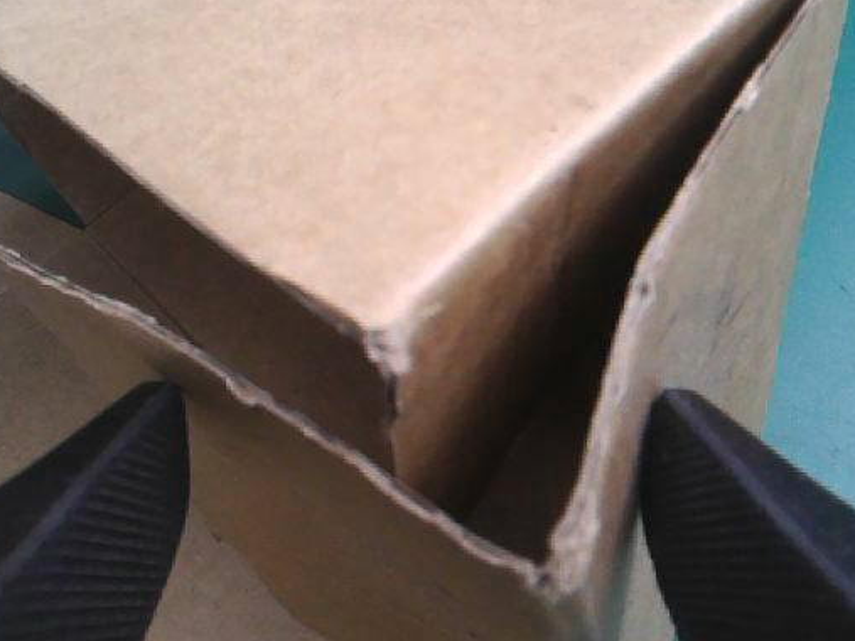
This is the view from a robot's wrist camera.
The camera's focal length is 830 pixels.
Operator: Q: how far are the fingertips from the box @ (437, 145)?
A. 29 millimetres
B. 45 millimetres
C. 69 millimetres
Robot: B
